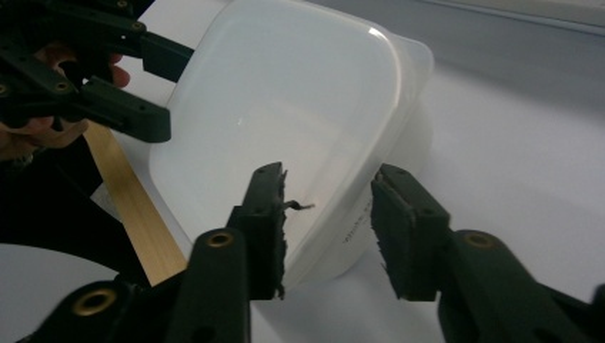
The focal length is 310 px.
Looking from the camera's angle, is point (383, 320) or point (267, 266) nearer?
point (267, 266)

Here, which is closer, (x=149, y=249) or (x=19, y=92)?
(x=19, y=92)

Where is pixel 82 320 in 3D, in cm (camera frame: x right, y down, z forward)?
(-3.6, 2.4, 5.0)

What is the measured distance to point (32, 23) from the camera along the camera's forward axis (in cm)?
16.8

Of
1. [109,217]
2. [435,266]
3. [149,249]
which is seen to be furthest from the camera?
[109,217]

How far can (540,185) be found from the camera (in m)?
0.14

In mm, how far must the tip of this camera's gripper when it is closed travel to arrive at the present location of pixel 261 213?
43

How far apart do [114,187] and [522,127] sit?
0.34 meters

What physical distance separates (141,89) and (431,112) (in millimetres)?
302

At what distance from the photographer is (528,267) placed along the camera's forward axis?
129 mm

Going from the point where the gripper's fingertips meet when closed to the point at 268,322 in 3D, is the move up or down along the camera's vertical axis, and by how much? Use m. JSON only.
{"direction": "down", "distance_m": 0.075}

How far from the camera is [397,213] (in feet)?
0.25

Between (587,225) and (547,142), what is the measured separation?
40 mm

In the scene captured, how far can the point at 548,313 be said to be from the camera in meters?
0.05

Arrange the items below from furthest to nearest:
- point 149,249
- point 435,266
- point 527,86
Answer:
point 149,249, point 527,86, point 435,266

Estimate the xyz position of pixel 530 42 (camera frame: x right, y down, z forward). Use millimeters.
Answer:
(124, -70, 168)

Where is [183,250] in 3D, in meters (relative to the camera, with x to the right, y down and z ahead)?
(-0.083, 0.056, 0.217)

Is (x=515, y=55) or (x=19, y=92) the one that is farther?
(x=515, y=55)

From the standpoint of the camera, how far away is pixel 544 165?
0.14 metres

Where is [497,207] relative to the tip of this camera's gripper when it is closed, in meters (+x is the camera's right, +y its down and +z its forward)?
(0.081, 0.010, 0.030)

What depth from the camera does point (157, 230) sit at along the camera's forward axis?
256 mm

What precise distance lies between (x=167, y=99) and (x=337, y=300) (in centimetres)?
25.5

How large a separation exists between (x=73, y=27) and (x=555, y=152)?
254mm

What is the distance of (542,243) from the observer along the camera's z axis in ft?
0.43

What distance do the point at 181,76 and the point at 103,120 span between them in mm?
54

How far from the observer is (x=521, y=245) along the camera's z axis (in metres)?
0.13

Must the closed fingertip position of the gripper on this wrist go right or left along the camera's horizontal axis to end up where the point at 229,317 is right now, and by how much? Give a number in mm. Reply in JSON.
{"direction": "left", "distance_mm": 20}
